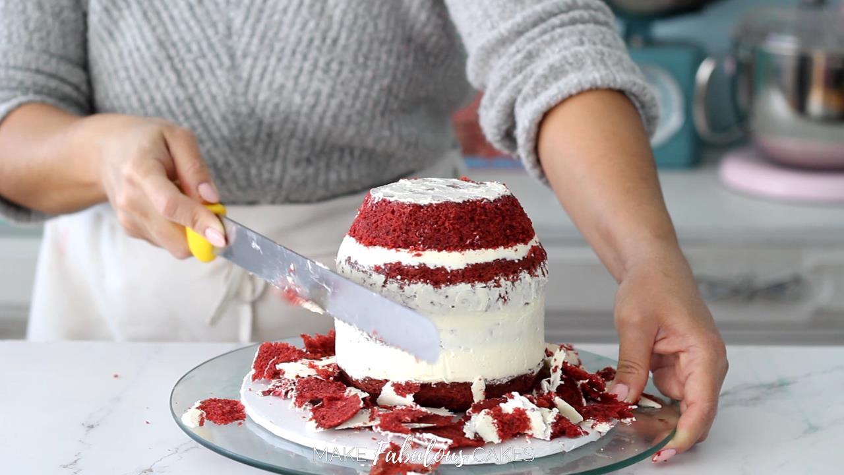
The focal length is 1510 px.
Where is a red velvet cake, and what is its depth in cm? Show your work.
Position in the image: (450, 286)
Endpoints: (424, 178), (473, 402)
Size in the image = sqrt((473 - 424)**2 + (402 - 178)**2) = 229 px
Actual size ~ 16.5 cm
Depth = focal length * actual size / size in the image = 1510 * 16.5 / 229 = 108.8 cm
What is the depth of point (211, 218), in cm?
116.4
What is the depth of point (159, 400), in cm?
119.9
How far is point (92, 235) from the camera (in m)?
1.562
